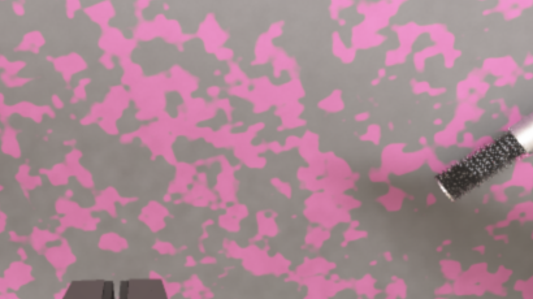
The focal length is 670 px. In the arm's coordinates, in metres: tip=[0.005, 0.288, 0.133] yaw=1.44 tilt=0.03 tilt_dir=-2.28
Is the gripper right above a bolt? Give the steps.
Bolt: pixel (520, 138)
Where the gripper would land: (147, 72)
Gap right in the image: about 0.085 m
Gap up in the image: about -0.015 m
Image right, in the arm's axes = (cos(yaw), sin(yaw)) = (cos(1.44), sin(1.44)) = (0.130, 0.991)
Image up, in the arm's axes = (-sin(yaw), cos(yaw)) = (-0.991, 0.130)
Move = gap right * image right + gap up * image up = 0.085 * (0.130, 0.991) + (-0.015) * (-0.991, 0.130) = (0.026, 0.082) m
Goal = tip + move = (0.005, 0.288) + (0.026, 0.082) = (0.031, 0.370) m
Length of the move = sqrt(0.026^2 + 0.082^2) = 0.086 m
Lined up (within 0.02 m)? 0.086 >= 0.02, so no
